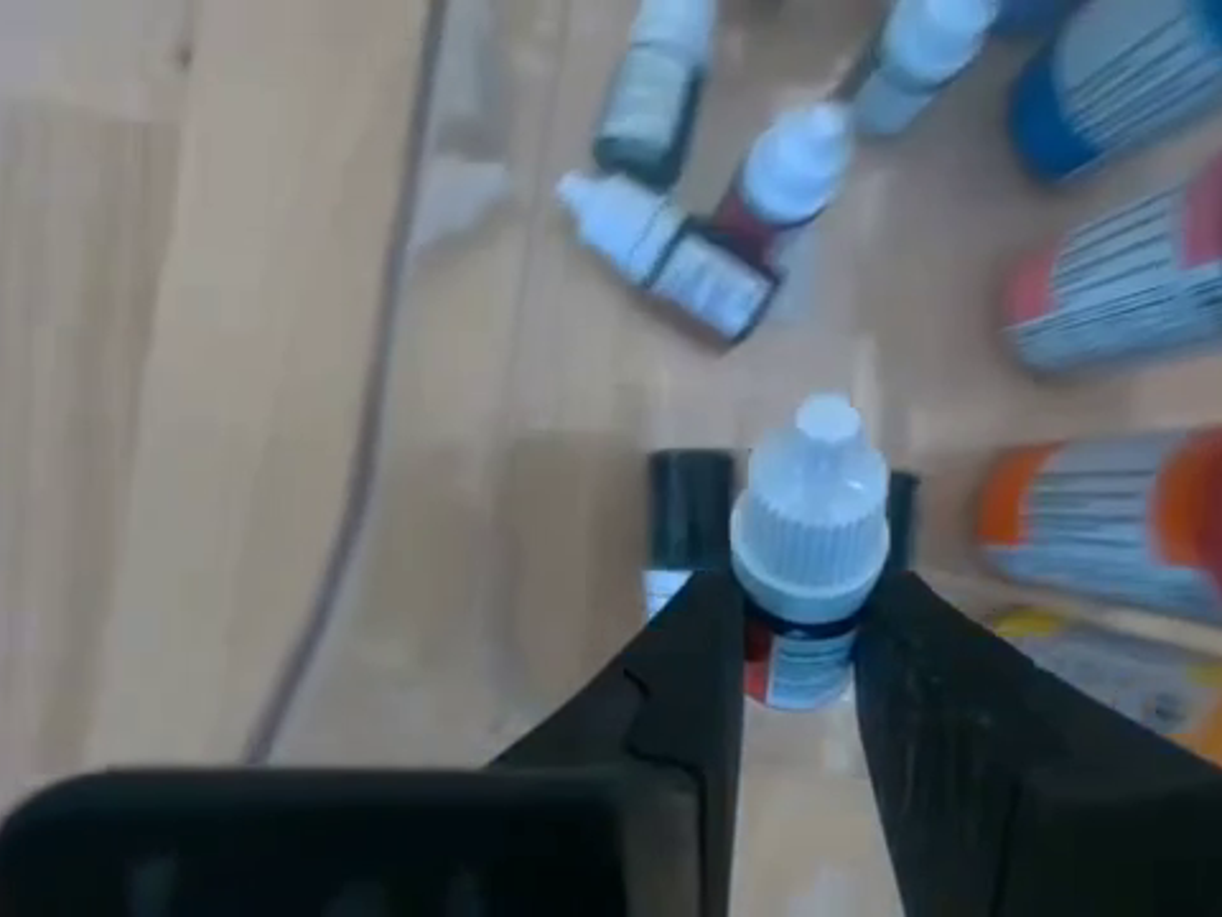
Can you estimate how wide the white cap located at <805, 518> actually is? 1.6 cm
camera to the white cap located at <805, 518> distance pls 8.6 cm
